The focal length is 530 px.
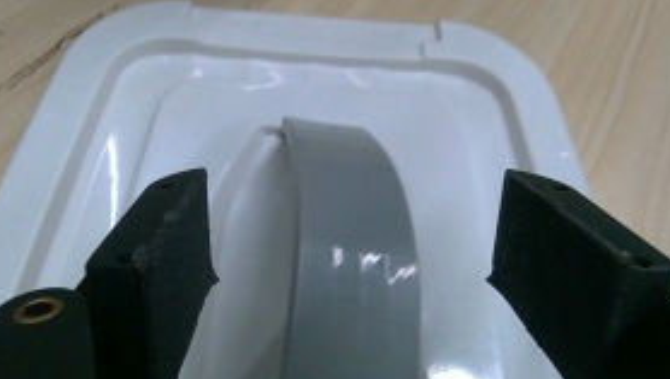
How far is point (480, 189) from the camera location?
15.8 centimetres

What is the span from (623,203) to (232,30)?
145mm

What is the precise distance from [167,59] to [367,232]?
0.364ft

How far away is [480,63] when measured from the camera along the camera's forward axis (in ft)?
0.609

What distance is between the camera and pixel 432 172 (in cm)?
16.0

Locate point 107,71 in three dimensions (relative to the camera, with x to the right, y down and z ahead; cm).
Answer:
(-7.5, -3.9, 16.8)

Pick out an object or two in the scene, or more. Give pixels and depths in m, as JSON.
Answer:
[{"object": "grey arched handle", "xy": [345, 269], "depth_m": 0.102}]

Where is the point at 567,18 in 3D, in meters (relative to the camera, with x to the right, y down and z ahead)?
(0.099, -0.073, 0.225)

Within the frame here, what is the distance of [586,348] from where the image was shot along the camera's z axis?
7.7 centimetres

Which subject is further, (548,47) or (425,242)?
(548,47)

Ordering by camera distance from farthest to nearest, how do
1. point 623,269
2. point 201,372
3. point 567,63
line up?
point 567,63, point 201,372, point 623,269

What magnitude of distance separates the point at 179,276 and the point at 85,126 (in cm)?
9.9

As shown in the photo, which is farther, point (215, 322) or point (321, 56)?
point (321, 56)

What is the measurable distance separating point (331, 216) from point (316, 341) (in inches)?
1.00

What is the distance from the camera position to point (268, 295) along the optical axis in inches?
5.74

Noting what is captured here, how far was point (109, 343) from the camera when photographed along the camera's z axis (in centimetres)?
6.8

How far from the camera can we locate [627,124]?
0.195 m

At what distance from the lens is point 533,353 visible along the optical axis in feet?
0.452
